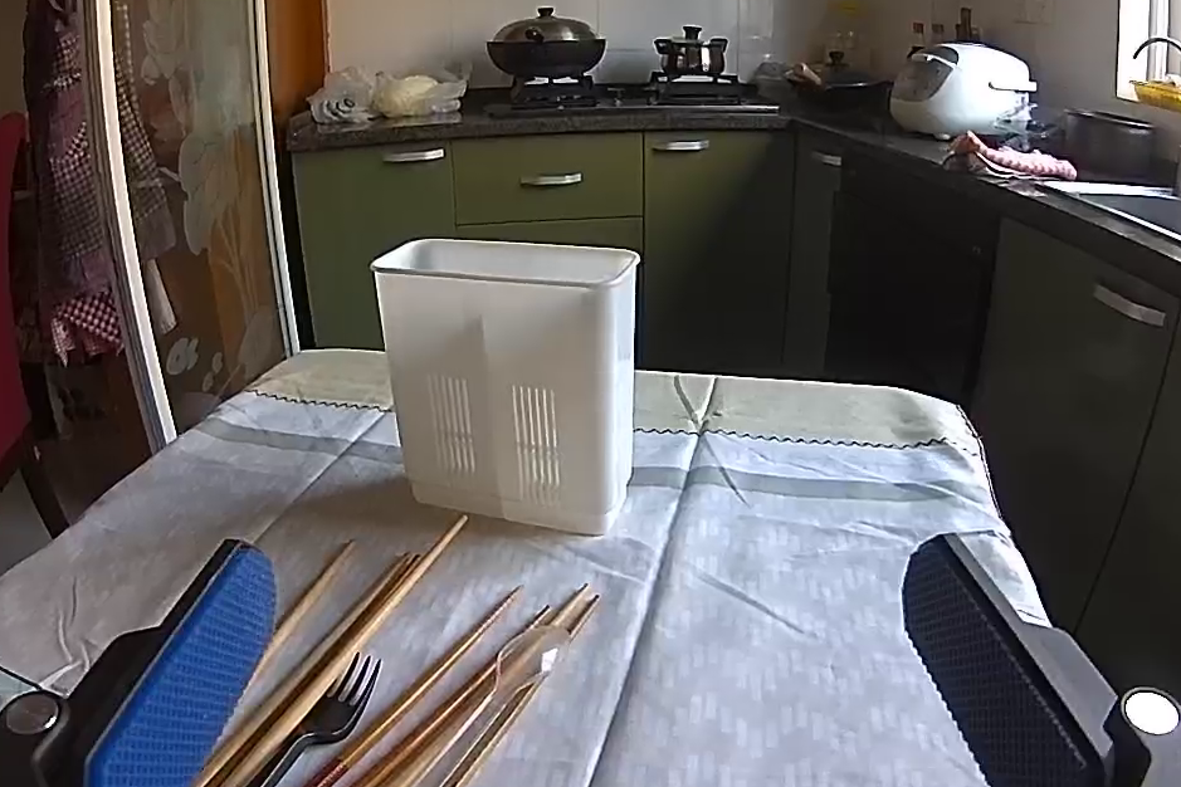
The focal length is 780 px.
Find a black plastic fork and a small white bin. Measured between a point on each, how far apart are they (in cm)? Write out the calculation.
Black plastic fork: at (337, 708), depth ≈ 31.8 cm
Small white bin: at (506, 340), depth ≈ 41.1 cm
Difference across the image ≈ 18.6 cm
Depth difference = 41.1 − 31.8 = 9.3 cm
Total distance = √(difference across the image² + depth difference²) = √(18.6² + 9.3²) = 20.8 cm
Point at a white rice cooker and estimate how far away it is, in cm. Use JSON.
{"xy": [952, 89], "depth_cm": 145.2}
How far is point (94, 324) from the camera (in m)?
1.297
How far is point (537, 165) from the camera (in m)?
1.865
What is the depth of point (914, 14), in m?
2.009
